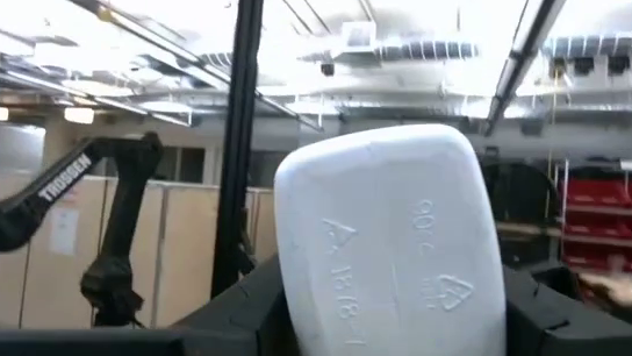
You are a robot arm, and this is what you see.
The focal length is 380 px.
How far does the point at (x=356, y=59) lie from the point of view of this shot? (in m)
3.88 metres
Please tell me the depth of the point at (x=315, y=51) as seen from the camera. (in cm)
378 centimetres
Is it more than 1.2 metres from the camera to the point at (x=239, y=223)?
nope
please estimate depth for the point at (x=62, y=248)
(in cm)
244 centimetres
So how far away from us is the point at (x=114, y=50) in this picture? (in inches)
167 inches
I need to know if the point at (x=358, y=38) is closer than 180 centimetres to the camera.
nope
